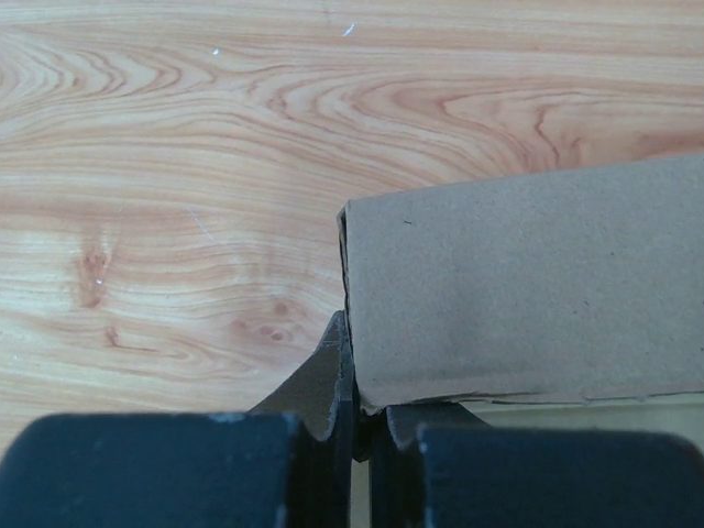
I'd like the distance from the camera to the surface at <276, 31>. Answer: Around 22.3 cm.
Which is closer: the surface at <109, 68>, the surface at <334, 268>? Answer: The surface at <334, 268>.
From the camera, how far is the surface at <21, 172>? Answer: Around 23.6 cm.
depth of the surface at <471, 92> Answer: Around 20.0 cm.
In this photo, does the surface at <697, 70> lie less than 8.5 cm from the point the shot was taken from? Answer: No.
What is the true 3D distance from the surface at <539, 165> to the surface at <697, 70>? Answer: Around 7.3 cm.
